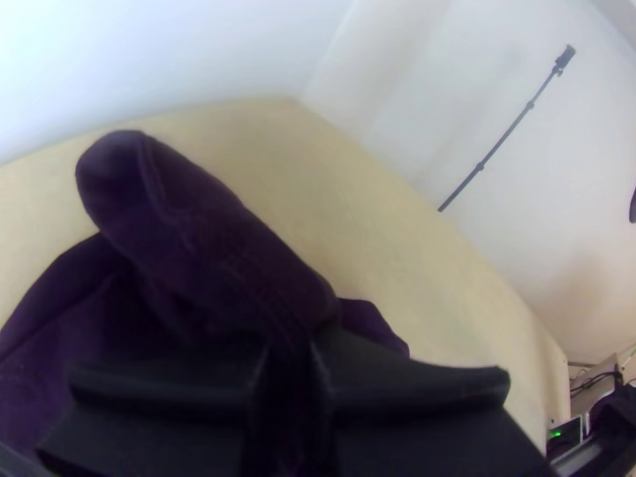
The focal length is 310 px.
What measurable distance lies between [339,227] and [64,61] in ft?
1.18

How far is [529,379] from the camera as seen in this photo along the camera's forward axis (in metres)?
0.31

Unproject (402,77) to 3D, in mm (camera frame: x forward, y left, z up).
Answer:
(935, -307, 561)

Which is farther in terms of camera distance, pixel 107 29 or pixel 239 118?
pixel 239 118

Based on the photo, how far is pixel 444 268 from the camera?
365mm

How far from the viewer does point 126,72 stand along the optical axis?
0.950 feet

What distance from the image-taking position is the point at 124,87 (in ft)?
1.00

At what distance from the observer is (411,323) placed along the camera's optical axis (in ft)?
0.88

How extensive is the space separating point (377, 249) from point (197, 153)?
0.692ft

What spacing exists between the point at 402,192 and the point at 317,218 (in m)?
0.20

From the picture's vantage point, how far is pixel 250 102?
418 mm

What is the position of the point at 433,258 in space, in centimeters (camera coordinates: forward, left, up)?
(36.6, -14.6, -2.4)

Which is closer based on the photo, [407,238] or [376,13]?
[407,238]

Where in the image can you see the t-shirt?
(194, 230)

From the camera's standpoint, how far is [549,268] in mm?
931

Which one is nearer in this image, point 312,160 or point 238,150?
point 238,150

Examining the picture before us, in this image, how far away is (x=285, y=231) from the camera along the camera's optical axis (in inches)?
10.53

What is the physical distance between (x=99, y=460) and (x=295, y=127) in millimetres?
439
